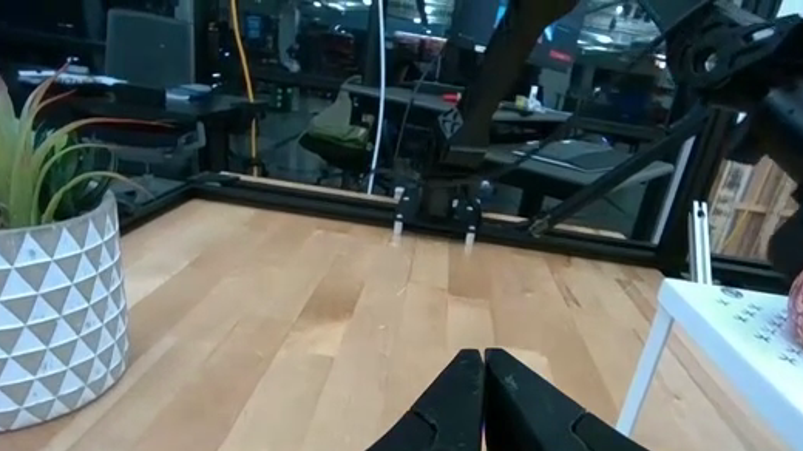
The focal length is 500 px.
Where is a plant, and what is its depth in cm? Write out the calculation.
Position in the image: (11, 153)
Endpoints: (30, 226), (40, 85)
Span in the image = √((40 − 30)² + (226 − 85)²) = 141 px
True span ≈ 7.6 cm
Distance = focal length × true span / span in the image = 500 × 7.6 / 141 = 27.0 cm
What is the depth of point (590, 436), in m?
0.07
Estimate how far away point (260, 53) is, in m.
3.15
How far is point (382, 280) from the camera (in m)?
0.58
